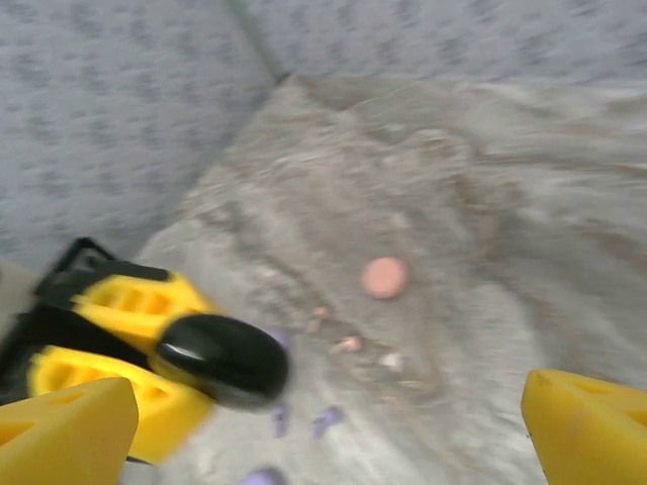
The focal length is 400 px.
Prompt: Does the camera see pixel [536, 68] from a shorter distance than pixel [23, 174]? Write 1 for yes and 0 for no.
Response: 1

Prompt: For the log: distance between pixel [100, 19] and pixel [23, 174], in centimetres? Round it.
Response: 28

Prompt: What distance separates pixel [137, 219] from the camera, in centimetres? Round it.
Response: 77

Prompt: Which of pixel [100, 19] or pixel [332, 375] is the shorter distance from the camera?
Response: pixel [332, 375]

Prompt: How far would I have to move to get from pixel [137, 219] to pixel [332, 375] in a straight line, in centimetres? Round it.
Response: 54

